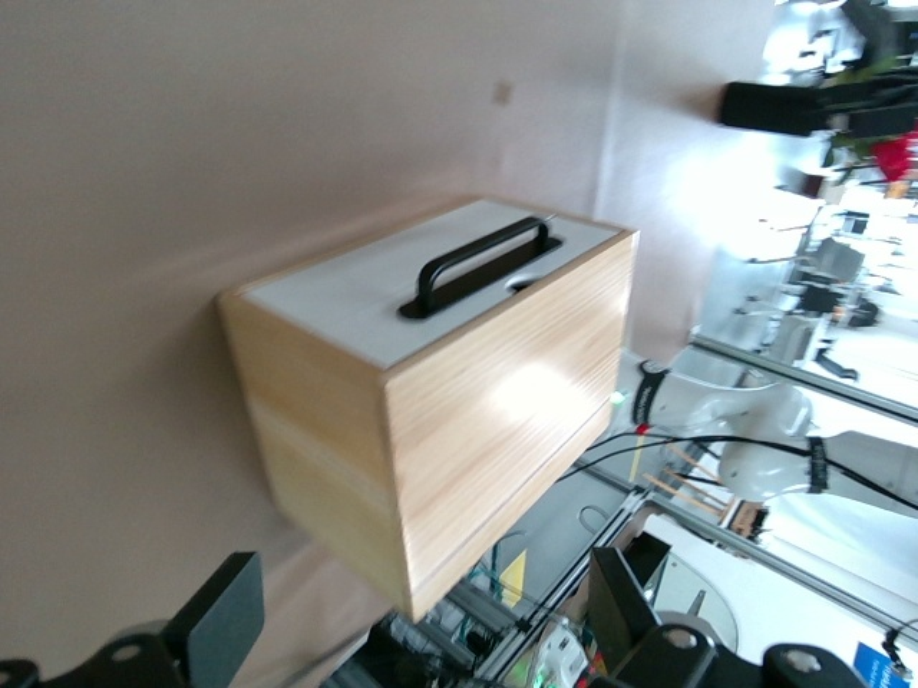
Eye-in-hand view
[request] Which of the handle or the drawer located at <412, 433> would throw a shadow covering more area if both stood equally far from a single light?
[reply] the drawer
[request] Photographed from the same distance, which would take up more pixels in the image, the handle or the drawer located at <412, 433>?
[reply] the drawer
